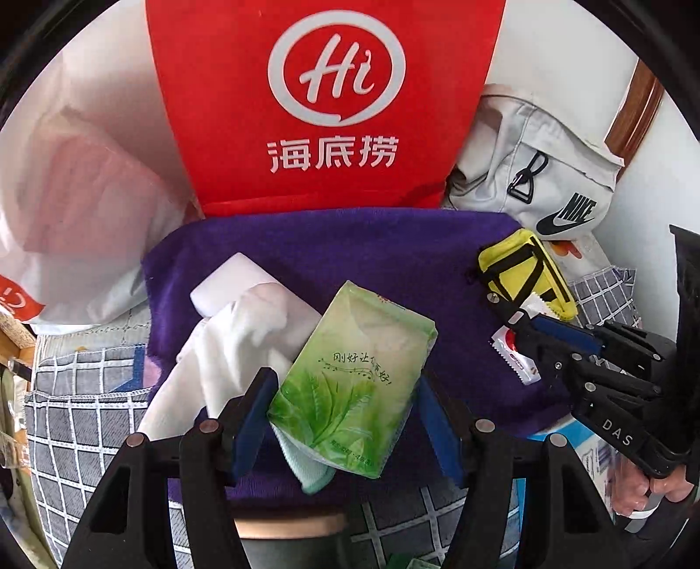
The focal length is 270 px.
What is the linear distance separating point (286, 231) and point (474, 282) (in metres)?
0.179

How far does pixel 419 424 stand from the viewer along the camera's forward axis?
6.83 inches

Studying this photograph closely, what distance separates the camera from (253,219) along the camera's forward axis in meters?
0.206

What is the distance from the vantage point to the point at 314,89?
12.6cm

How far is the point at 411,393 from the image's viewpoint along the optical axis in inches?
4.20

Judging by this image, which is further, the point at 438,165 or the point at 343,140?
the point at 438,165

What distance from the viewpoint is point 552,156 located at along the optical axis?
187 mm

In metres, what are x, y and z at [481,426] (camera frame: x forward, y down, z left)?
(0.072, 0.039, -0.043)

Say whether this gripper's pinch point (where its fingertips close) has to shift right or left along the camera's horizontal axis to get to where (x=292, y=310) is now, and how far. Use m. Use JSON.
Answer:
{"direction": "left", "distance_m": 0.033}

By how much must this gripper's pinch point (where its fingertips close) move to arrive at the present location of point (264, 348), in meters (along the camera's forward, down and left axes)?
(0.004, -0.012, 0.042)

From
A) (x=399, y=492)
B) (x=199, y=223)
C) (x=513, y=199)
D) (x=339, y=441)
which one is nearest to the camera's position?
(x=339, y=441)

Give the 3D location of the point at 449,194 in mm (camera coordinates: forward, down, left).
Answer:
(293, -135, -128)

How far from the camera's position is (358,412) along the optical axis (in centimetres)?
10.0

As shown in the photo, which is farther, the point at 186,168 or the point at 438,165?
the point at 438,165

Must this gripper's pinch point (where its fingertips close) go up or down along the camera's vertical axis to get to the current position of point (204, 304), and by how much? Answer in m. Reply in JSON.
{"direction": "up", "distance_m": 0.034}

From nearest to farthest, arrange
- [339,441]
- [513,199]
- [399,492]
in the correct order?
[339,441]
[399,492]
[513,199]

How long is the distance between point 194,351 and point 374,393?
0.314 ft

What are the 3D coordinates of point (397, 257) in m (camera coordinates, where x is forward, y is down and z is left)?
(0.239, -0.043, -0.047)

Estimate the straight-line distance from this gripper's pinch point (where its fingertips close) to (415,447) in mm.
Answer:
87

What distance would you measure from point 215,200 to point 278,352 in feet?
0.466

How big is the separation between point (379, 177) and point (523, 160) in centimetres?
16.4

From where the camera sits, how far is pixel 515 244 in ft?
0.709

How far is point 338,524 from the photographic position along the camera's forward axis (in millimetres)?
96

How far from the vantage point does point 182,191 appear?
7.71 inches

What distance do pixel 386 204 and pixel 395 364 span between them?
16.6 cm

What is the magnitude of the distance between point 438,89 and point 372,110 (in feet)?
0.169
